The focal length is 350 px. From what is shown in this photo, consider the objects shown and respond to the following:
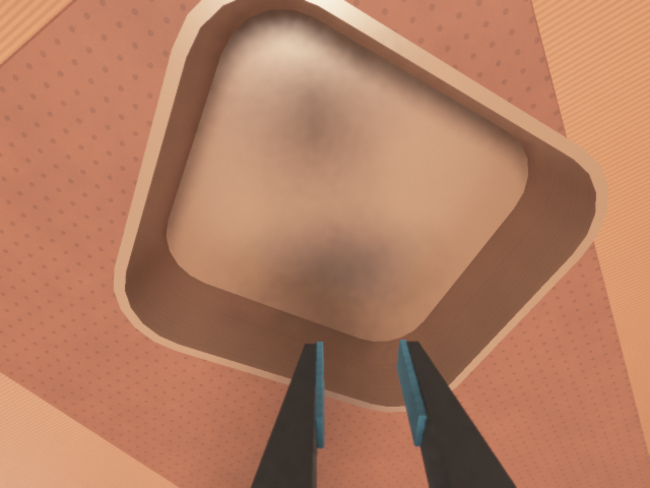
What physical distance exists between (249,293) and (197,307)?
44 mm

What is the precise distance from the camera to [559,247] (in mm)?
212

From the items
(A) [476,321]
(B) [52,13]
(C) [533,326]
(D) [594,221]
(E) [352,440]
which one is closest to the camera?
(D) [594,221]

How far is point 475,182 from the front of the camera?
0.25 m

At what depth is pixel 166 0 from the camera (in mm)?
195

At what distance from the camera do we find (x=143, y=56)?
0.21 metres

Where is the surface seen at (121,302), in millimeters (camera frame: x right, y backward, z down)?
(-118, -206, 34)

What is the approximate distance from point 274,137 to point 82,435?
181.7cm

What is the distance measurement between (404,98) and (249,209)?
0.13m

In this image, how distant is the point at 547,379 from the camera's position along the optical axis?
1.168ft

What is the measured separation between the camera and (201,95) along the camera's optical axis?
19.9cm

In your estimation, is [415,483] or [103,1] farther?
[415,483]

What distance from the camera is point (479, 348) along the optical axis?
0.24 meters

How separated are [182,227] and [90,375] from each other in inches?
7.49

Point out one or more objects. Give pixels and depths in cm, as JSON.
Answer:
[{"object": "bin", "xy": [342, 201], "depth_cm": 25.2}]

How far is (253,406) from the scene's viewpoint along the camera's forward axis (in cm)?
35.8

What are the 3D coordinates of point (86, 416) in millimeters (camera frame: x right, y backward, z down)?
(-239, -356, 173)
